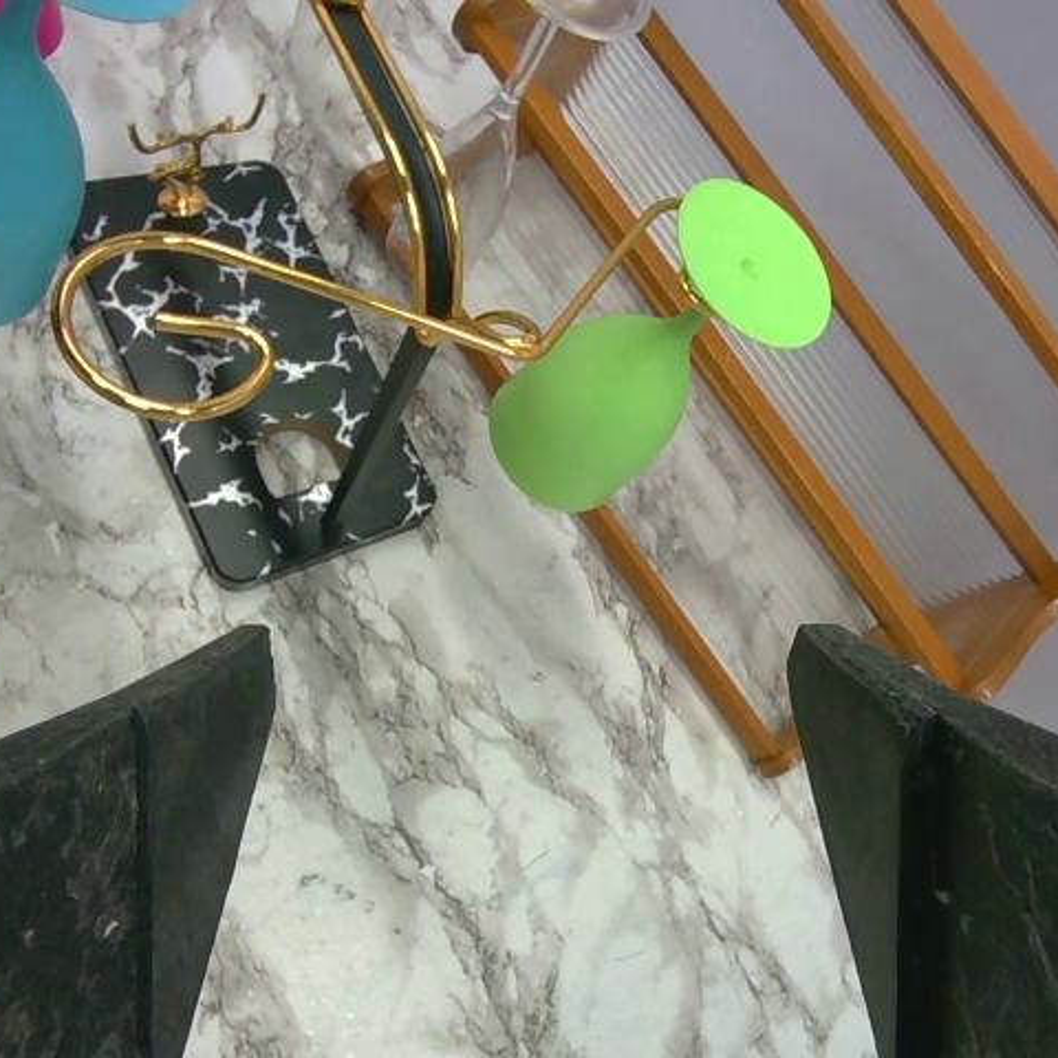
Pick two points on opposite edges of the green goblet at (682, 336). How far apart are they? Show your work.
Real span: about 17.9 cm
Edges: (526, 493), (794, 225)
Span in the image = sqrt((794 - 526)^2 + (493 - 225)^2) = 379 px
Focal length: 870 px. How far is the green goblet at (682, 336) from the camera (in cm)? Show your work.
Depth = focal length * real span / span in the image = 870 * 17.9 / 379 = 41.1 cm
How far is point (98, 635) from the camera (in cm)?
45.6
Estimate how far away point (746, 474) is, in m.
0.68
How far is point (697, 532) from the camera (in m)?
0.65
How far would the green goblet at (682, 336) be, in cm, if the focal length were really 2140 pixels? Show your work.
Depth = focal length * real span / span in the image = 2140 * 17.9 / 379 = 101.1 cm
